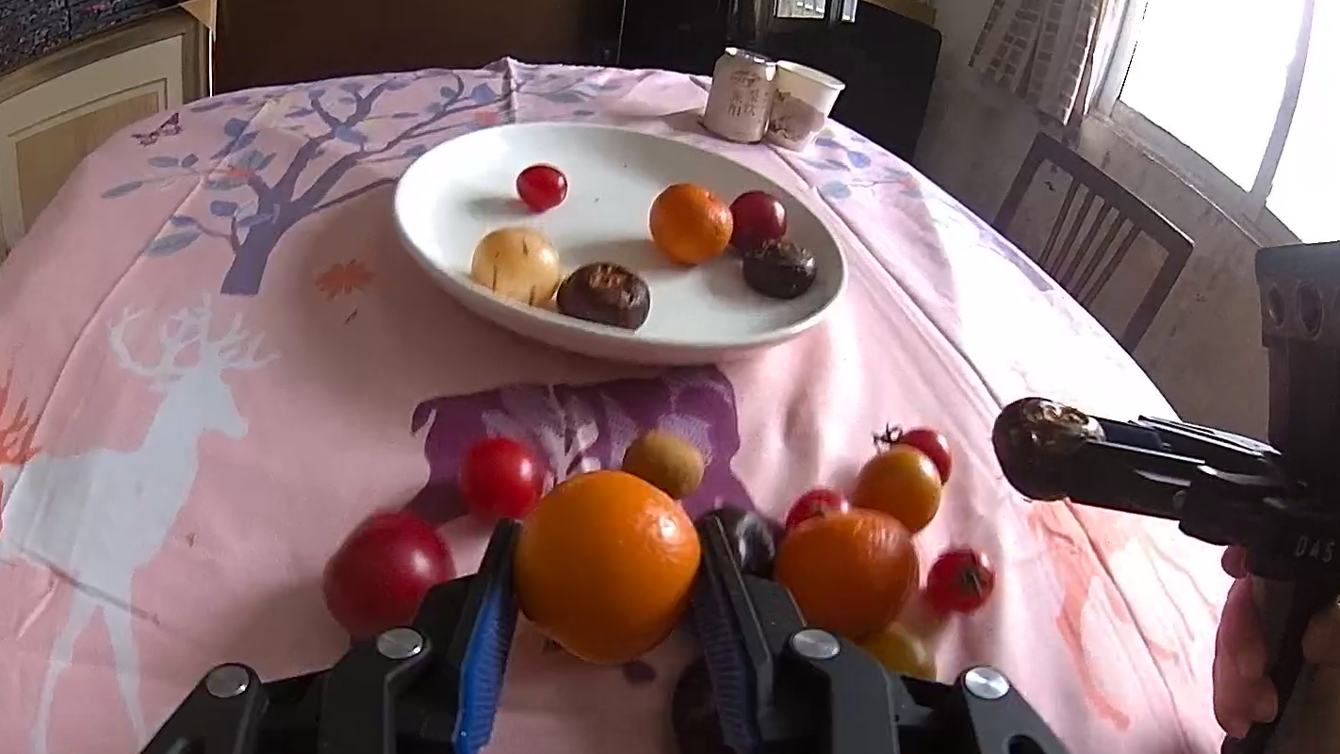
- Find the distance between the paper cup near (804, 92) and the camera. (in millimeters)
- Roughly 497 millimeters.
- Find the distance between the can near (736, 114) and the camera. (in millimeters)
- Roughly 512 millimeters.
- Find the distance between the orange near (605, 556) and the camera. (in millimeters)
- Roughly 102 millimeters.
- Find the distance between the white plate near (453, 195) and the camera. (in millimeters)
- Roughly 324 millimeters.
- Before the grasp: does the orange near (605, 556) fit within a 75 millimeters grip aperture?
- Yep.
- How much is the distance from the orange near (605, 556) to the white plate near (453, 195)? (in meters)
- Roughly 0.281 meters.
